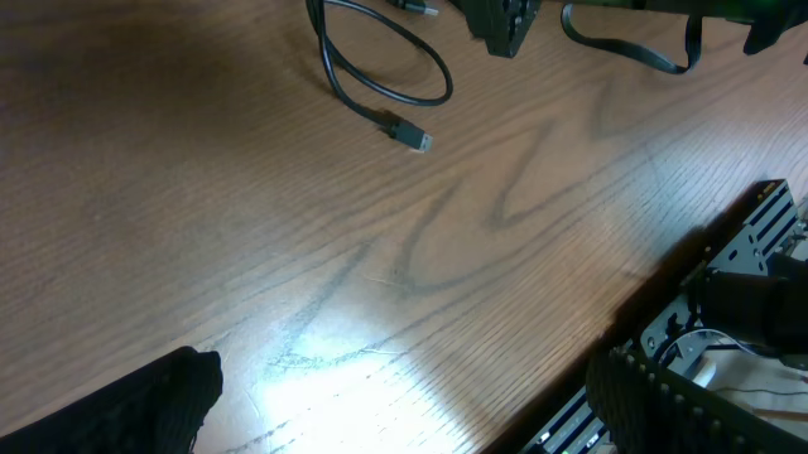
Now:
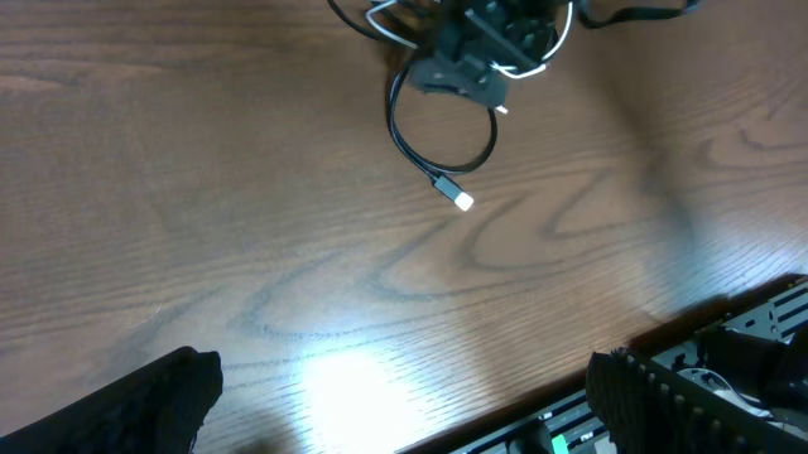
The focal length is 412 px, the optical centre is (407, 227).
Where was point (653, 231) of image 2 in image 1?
[614, 180]
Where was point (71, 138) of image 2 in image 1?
out of view
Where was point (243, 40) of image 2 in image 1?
out of view
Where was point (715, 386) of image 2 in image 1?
[714, 338]
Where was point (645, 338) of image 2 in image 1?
[631, 304]
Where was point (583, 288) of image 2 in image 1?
[552, 272]
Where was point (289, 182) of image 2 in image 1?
[121, 264]
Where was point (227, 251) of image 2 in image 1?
[53, 393]
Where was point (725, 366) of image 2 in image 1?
[721, 315]
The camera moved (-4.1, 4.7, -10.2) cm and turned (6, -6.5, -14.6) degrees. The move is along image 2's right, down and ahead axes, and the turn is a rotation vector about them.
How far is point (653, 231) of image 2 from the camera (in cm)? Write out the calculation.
Match in image 1: (614, 180)
Lens distortion: small
Without the rotation = (614, 180) rotated by (-6, 6.5, 14.6) degrees = (676, 285)
Disparity in y = 285 - 231 = 54 px
Pixels from centre = 285 - 227 = 58 px
Depth = (focal length × move down - pixels from centre × move ahead) / disparity = (412 × 4.7 - 58 × (-10.2)) / 54 = (1936.4 - (-591.6)) / 54 = 2528 / 54 = 46.8 cm
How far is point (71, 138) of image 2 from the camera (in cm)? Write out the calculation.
Match in image 1: out of view, so can't triangulate
Estimated depth ≈ 31.1 cm
